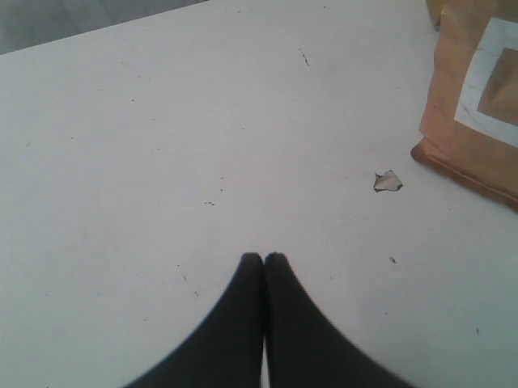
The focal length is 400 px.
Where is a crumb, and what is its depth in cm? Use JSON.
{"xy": [388, 182], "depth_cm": 31.3}
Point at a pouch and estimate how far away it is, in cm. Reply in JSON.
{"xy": [477, 106], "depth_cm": 24.6}
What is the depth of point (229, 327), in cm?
7.8
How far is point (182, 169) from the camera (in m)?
0.372
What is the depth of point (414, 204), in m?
0.293
